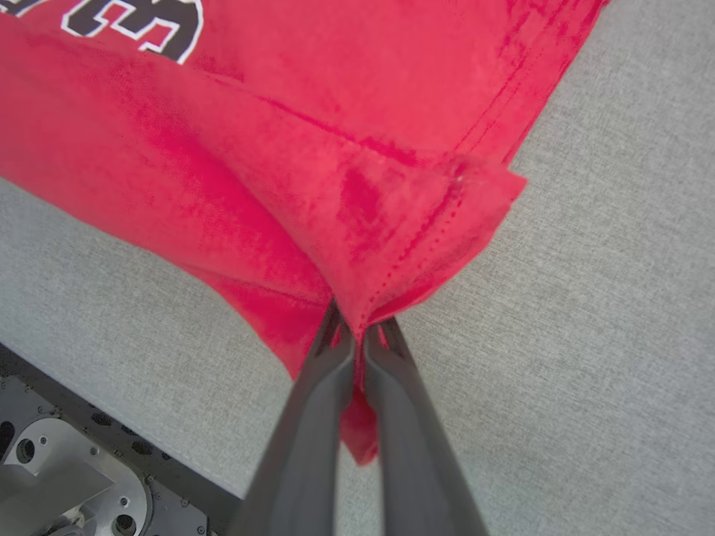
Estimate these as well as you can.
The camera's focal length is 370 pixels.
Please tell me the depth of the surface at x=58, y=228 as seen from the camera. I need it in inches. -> 7.5in
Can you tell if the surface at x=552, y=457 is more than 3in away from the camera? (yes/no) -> yes
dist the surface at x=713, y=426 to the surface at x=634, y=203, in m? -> 0.107m
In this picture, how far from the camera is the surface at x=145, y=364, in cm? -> 19.0cm
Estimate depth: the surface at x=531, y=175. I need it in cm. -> 17.2cm
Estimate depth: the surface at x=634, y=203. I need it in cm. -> 17.0cm
